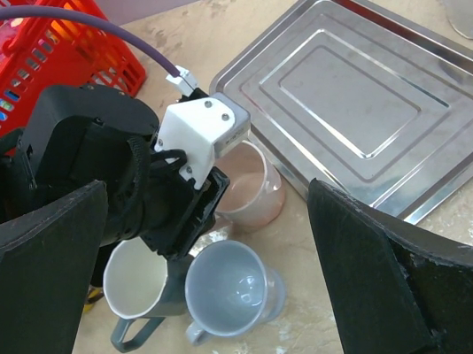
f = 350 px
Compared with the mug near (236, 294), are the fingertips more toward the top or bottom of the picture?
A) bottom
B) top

B)

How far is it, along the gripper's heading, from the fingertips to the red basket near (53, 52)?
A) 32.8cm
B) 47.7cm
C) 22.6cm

A)

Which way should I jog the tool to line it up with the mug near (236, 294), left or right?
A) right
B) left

A)

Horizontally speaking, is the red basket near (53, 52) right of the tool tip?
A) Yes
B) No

B)

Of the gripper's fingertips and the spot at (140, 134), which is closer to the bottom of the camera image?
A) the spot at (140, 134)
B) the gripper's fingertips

B)

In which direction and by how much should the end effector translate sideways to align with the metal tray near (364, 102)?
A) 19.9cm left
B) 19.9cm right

B)

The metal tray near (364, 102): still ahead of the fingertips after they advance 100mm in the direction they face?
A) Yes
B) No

A)

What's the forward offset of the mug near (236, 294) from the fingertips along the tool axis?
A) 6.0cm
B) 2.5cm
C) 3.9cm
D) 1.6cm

C)

